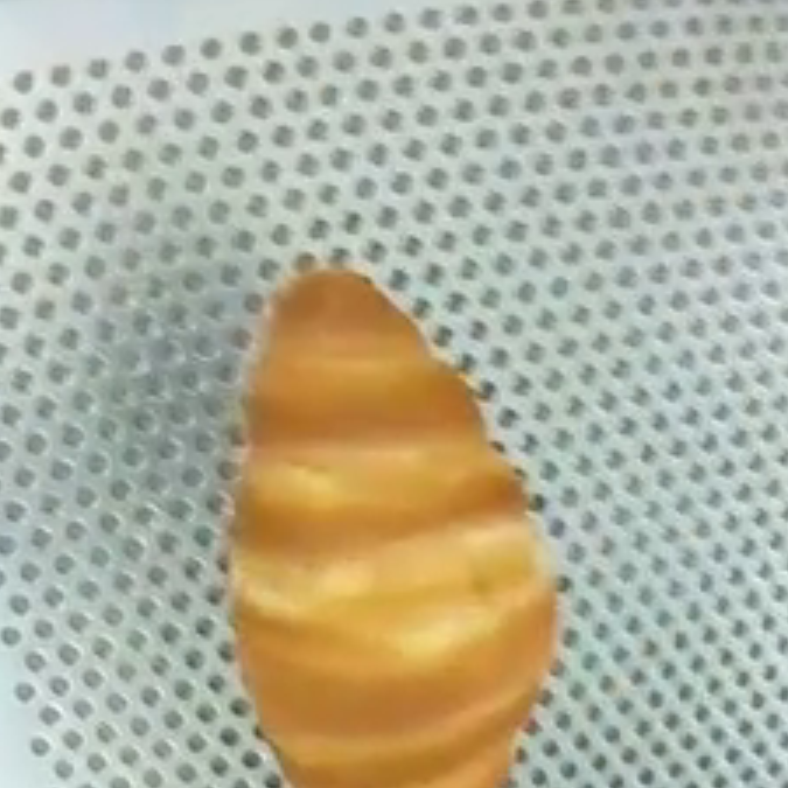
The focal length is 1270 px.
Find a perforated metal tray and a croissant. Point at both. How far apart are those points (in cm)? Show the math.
Perforated metal tray: pixel (639, 131), depth ≈ 27.3 cm
Croissant: pixel (390, 576), depth ≈ 24.5 cm
Gap across the image ≈ 11.6 cm
Depth gap = 27.3 - 24.5 = 2.8 cm
Straight-line distance = sqrt(gap across the image^2 + depth gap^2) = sqrt(11.6^2 + 2.8^2) = 11.9 cm
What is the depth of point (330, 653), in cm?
24.8
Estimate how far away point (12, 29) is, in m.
0.243
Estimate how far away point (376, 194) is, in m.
0.267
